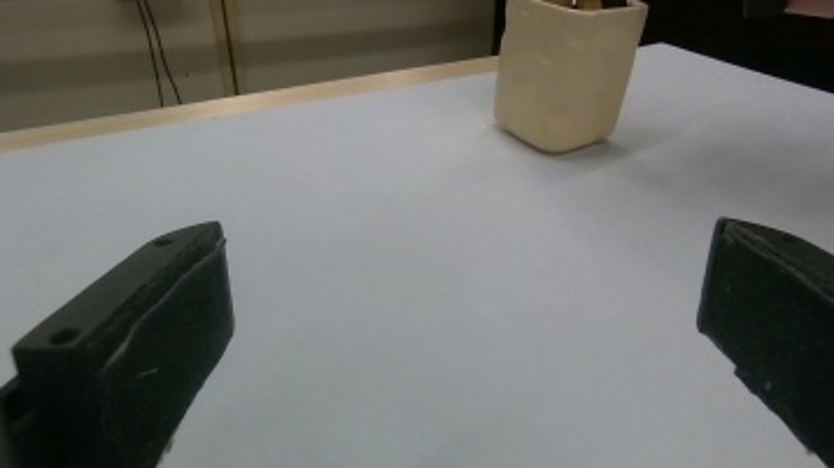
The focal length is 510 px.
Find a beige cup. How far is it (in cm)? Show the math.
Location: (567, 47)
Edge pixels: (548, 152), (576, 10)
Size in pixels = √((576 − 548)² + (152 − 10)²) = 145 px
Real size ≈ 10.3 cm
Distance from the camera = focal length × real size ÷ size in pixels = 510 × 10.3 ÷ 145 = 36.2 cm
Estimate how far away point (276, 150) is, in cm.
38.0
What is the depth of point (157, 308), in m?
0.069
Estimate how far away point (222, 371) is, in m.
0.213
